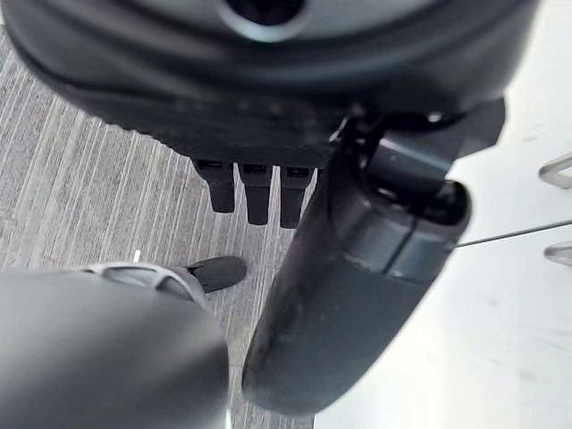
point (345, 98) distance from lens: 4.8 cm.
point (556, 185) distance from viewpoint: 19.3 cm.
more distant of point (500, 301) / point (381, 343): Point (500, 301).
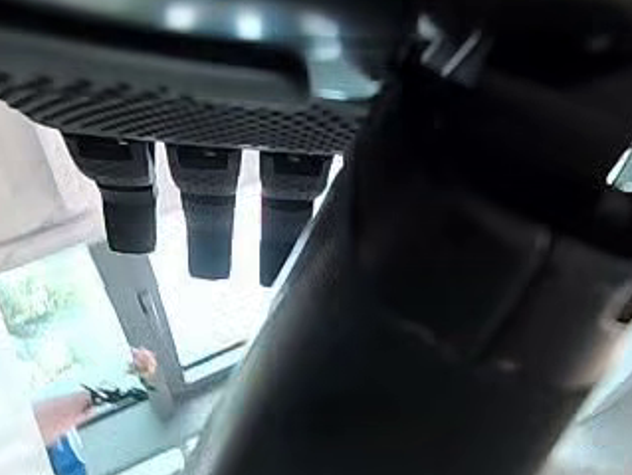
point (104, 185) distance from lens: 14.7 cm.
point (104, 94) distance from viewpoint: 7.3 cm.
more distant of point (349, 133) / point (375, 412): Point (349, 133).
